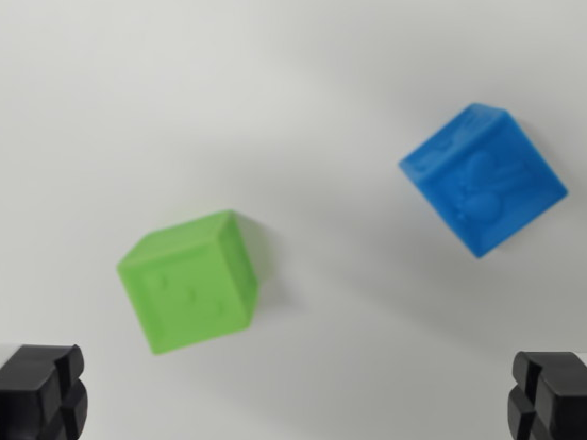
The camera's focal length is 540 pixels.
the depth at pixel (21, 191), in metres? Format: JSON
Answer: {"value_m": 0.320}
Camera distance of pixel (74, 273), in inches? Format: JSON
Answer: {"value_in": 13.1}
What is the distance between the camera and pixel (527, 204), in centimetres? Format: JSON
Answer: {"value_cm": 26.3}
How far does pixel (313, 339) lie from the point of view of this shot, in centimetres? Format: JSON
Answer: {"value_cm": 34.1}
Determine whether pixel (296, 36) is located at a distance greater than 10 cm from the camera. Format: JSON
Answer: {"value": true}
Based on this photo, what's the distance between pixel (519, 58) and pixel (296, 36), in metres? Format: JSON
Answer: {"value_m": 0.123}
